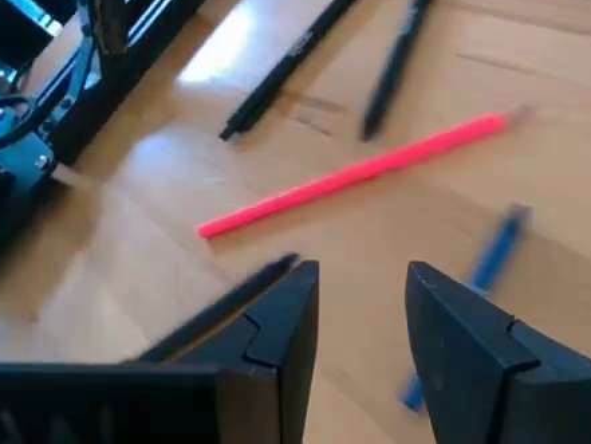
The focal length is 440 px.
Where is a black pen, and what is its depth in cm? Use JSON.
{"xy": [257, 102], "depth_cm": 23.7}
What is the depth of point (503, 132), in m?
0.178
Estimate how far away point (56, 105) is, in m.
0.305
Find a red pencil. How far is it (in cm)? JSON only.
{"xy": [489, 122], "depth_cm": 17.9}
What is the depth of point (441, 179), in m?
0.181
